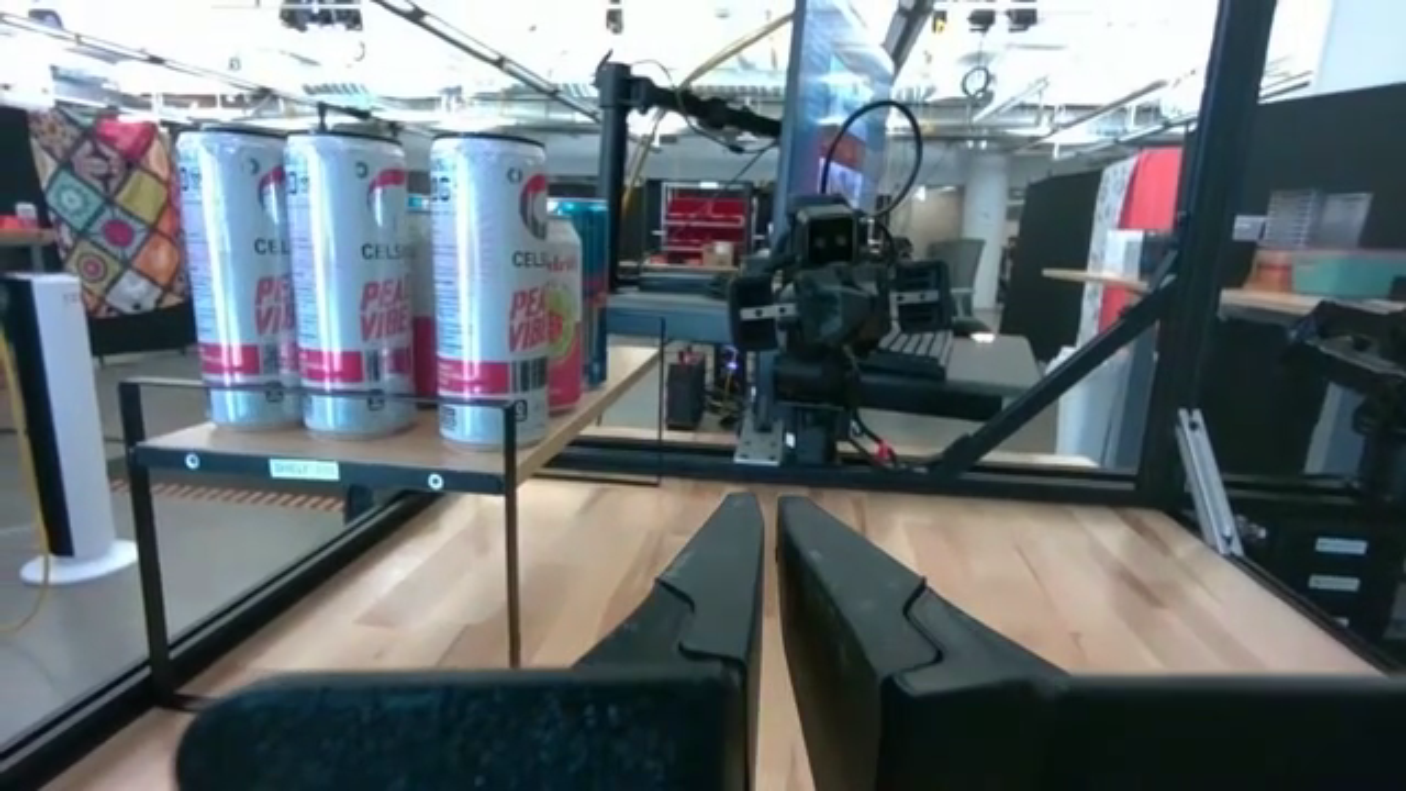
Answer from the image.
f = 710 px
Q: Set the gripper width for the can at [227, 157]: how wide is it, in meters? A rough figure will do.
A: 0.05
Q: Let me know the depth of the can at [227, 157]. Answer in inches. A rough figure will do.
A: 14
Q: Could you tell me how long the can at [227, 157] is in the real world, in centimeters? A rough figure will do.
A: 15
